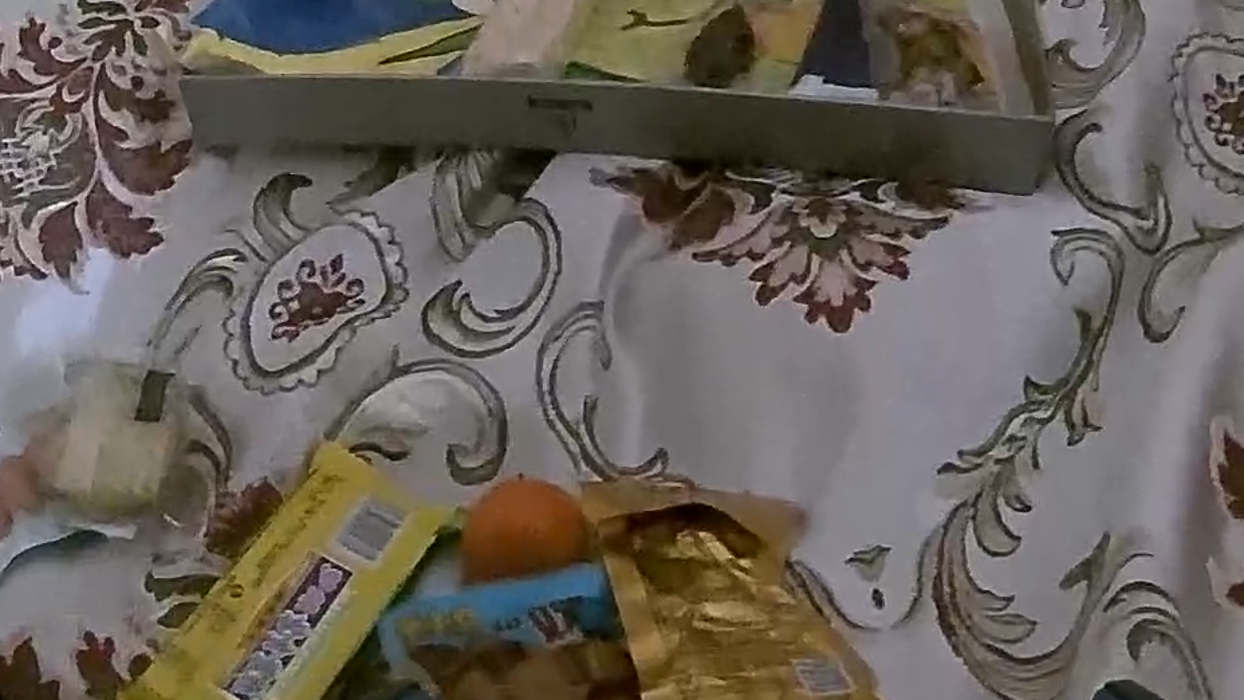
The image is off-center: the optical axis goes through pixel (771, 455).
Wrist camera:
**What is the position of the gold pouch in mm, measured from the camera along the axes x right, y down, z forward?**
[-3, 48, 260]

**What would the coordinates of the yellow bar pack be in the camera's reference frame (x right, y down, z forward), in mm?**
[-135, 45, 258]

